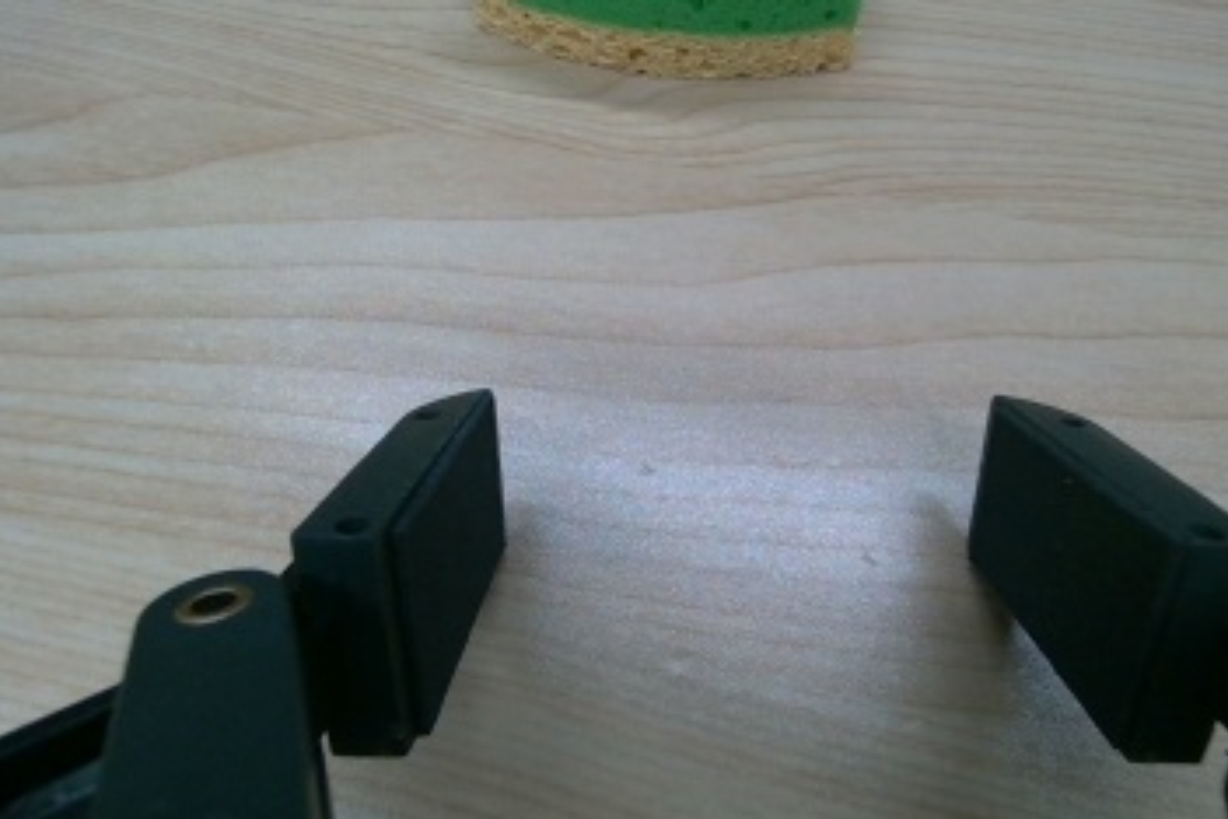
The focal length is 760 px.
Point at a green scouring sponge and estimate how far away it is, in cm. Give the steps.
Position in the image: (687, 40)
Opposite edges: (505, 38), (851, 38)
Size in the image = 851 − 505 = 346 px
Physical size ≈ 7.0 cm
Distance = focal length × physical size / size in the image = 760 × 7.0 / 346 = 15.4 cm
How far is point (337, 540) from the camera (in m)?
0.062
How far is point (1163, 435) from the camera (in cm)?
11.6
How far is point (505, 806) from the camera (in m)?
0.091
